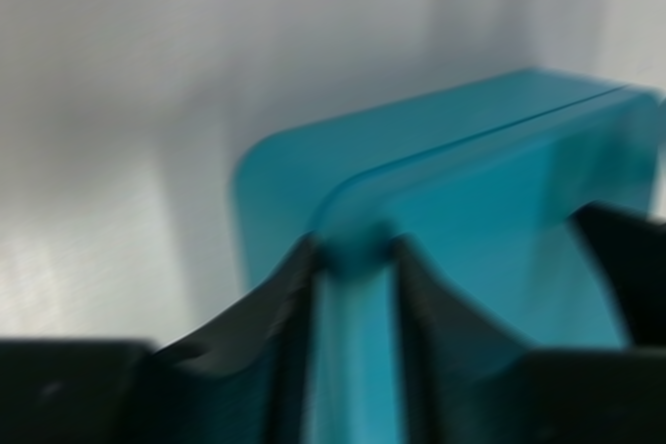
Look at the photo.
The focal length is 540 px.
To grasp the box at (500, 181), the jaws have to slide right.
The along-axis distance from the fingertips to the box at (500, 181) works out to one inch.
